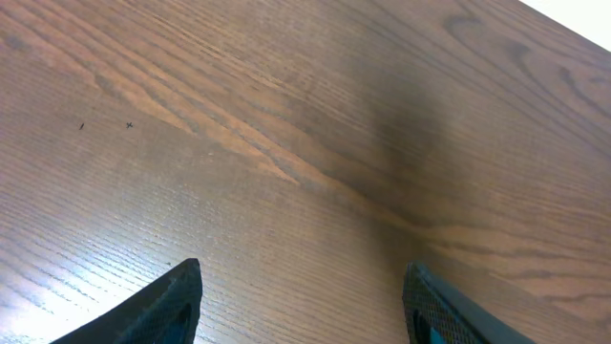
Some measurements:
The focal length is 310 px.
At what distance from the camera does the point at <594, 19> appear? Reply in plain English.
Looks like 38.3 centimetres.
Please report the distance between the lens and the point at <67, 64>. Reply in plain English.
27.5 centimetres or so.
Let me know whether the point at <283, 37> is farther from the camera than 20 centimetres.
Yep.
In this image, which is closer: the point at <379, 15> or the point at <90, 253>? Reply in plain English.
Looks like the point at <90, 253>.
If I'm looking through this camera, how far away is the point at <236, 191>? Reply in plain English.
Maybe 28.2 centimetres.
